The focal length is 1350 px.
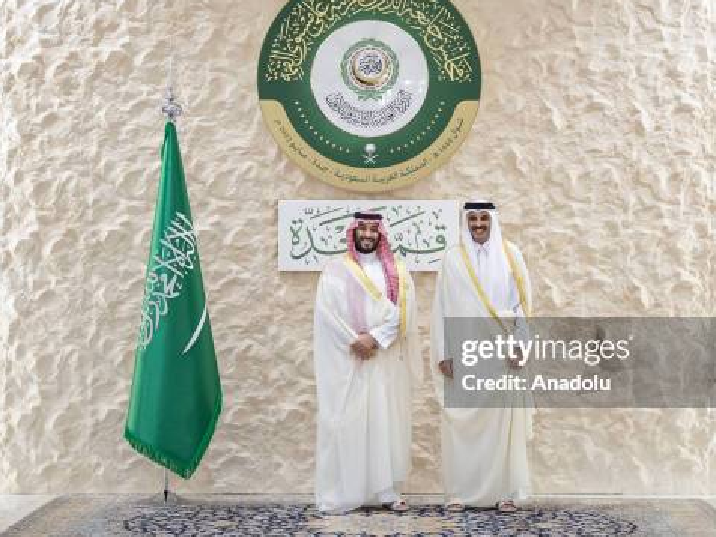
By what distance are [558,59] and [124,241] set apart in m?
2.19

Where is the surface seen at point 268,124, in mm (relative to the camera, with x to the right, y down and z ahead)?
(-416, -672, 6270)

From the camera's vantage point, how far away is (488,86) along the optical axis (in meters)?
6.27

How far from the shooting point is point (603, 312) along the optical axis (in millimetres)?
6247

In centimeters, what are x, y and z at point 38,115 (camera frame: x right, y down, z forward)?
(-149, -72, 630)

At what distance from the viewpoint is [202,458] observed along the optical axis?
240 inches

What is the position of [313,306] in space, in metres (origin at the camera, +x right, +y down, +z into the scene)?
(-0.21, 0.17, 6.26)

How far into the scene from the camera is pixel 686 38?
6253 mm

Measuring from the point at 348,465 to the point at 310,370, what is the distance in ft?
2.55

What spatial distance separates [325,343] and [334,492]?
62cm

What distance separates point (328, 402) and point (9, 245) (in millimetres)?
1762

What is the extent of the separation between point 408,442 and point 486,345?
1.73 feet

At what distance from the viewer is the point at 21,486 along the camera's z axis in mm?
6243

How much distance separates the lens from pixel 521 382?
569cm

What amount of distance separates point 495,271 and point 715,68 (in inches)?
59.3

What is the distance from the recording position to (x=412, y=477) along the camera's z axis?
20.5ft

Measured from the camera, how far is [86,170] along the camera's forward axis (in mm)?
6294

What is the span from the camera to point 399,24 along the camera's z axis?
6278 mm
